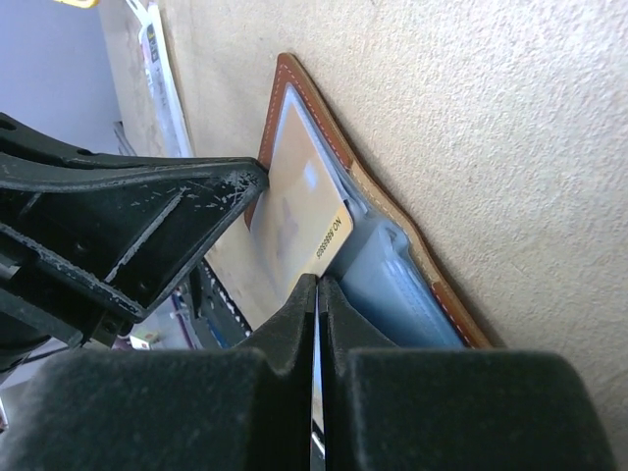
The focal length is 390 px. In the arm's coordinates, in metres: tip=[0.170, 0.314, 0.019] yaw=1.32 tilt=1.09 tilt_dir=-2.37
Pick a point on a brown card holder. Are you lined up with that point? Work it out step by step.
Brown card holder: pixel (290, 73)
Where the gripper would land if it went straight down: (339, 274)
Offset right in the image: about -0.019 m
Offset up in the image: about 0.075 m
Image right, in the arm's axes = (cos(yaw), sin(yaw)) = (cos(1.32), sin(1.32)) = (0.248, 0.969)
Image up, in the arm's axes = (-sin(yaw), cos(yaw)) = (-0.969, 0.248)
Move = offset right * image right + offset up * image up = -0.019 * (0.248, 0.969) + 0.075 * (-0.969, 0.248) = (-0.077, 0.000) m
Goal = tip + move = (0.170, 0.314) + (-0.077, 0.000) = (0.093, 0.314) m
Distance to move = sqrt((-0.077)^2 + 0.000^2) = 0.077 m
Lined up (within 0.02 m)? 0.077 >= 0.02, so no
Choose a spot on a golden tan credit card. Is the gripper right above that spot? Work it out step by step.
Golden tan credit card: pixel (301, 225)
Where the gripper would land if it went straight down: (339, 274)
Offset right in the image: about -0.012 m
Offset up in the image: about 0.020 m
Image right, in the arm's axes = (cos(yaw), sin(yaw)) = (cos(1.32), sin(1.32)) = (0.248, 0.969)
Image up, in the arm's axes = (-sin(yaw), cos(yaw)) = (-0.969, 0.248)
Move = offset right * image right + offset up * image up = -0.012 * (0.248, 0.969) + 0.020 * (-0.969, 0.248) = (-0.022, -0.007) m
Goal = tip + move = (0.170, 0.314) + (-0.022, -0.007) = (0.148, 0.307) m
Distance to move = sqrt((-0.022)^2 + (-0.007)^2) = 0.023 m
Lined up (within 0.02 m)? 0.023 >= 0.02, so no
